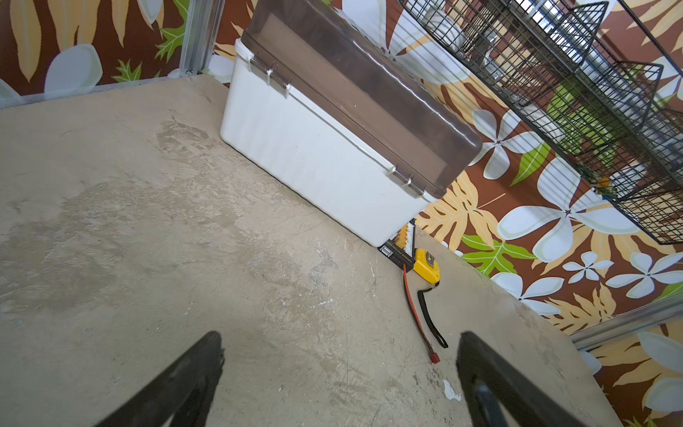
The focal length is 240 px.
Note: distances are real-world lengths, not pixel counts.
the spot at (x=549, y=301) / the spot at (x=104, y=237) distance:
93 centimetres
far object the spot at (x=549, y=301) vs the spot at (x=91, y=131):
the spot at (x=549, y=301)
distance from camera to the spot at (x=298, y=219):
36 centimetres
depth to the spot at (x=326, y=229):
38 centimetres
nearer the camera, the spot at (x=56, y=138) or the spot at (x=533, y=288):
the spot at (x=56, y=138)
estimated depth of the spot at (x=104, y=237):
21 centimetres
